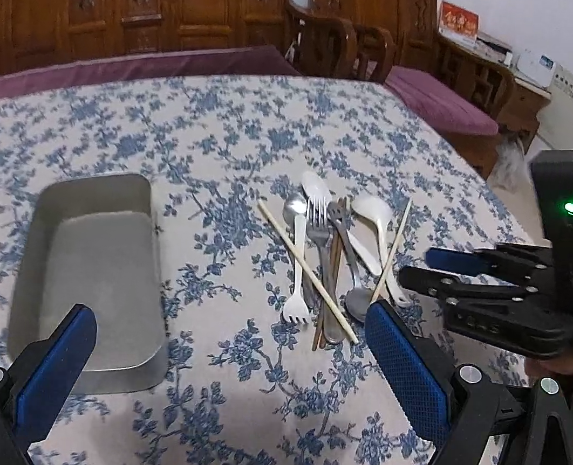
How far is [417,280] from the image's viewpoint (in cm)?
23.3

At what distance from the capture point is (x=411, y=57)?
1.385 meters

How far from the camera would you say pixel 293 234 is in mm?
364

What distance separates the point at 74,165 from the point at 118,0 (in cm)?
100.2

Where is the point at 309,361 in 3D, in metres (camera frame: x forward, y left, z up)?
(0.266, -0.023, -0.108)

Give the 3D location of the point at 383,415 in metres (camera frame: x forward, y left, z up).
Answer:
(0.239, -0.086, -0.151)

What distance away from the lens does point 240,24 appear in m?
1.115

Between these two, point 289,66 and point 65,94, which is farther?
point 289,66

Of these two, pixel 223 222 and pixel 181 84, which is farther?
pixel 181 84

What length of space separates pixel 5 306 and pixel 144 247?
160 millimetres

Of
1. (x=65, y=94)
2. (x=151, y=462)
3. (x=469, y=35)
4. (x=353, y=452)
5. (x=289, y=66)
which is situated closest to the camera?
(x=151, y=462)

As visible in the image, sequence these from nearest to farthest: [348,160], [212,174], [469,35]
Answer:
1. [212,174]
2. [348,160]
3. [469,35]

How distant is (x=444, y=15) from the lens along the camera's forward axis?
1.314 metres

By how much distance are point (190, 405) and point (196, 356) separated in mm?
44

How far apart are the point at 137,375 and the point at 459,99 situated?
1.418 m

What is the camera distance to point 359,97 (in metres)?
0.690

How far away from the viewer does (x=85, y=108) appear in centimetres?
49.2

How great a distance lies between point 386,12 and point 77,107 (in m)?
1.399

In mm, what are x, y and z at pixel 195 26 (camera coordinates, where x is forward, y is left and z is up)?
(1065, 324, 796)

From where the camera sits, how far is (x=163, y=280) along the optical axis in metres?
0.292

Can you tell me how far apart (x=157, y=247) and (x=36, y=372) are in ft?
0.859

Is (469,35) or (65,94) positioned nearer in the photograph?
(65,94)

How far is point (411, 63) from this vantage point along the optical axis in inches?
55.14
